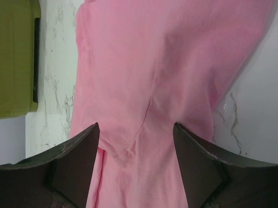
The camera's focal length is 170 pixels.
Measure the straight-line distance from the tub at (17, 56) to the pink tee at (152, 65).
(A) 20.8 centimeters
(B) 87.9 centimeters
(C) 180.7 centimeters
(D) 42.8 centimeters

D

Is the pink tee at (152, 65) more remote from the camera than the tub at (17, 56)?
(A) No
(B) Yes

A

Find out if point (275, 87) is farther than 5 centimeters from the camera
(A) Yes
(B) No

A

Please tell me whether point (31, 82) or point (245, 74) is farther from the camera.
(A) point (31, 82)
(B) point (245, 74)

A

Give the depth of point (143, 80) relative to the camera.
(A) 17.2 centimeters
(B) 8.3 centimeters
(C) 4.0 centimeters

A

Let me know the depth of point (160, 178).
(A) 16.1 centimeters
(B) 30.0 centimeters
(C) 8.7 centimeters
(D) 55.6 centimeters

A

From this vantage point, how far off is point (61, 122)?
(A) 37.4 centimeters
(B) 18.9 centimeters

A

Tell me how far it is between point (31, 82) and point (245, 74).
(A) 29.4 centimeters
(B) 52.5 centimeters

B

